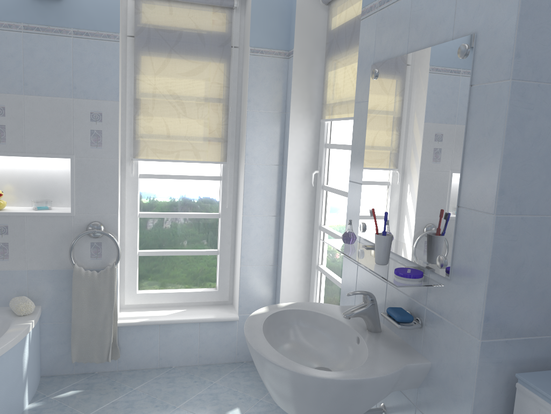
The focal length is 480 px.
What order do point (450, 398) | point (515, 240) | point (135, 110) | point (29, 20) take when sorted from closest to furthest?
1. point (515, 240)
2. point (450, 398)
3. point (29, 20)
4. point (135, 110)

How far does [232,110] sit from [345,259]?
4.84 feet

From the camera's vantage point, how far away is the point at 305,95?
9.72ft

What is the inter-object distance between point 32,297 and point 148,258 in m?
0.71

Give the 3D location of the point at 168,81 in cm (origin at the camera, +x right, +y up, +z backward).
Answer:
(-67, 79, -300)

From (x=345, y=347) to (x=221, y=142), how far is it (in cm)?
180

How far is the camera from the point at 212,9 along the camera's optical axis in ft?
9.85

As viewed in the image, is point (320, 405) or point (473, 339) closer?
point (473, 339)

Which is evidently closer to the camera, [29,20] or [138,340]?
[29,20]

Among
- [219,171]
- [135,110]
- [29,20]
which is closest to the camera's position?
[29,20]

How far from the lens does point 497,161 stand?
1196mm

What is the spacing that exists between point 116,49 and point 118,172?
0.70 meters

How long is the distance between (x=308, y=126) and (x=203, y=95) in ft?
2.32

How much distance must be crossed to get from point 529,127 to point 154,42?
2374mm

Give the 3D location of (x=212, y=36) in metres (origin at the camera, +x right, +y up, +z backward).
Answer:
(-0.40, 1.08, -3.03)

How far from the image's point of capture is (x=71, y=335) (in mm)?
2849

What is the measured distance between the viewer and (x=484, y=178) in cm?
124

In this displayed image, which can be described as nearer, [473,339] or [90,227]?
[473,339]

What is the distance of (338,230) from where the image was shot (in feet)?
8.94

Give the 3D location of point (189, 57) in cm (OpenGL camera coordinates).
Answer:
(-54, 94, -301)

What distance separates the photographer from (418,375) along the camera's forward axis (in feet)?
4.84

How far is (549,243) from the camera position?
126cm

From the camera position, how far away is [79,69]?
270cm
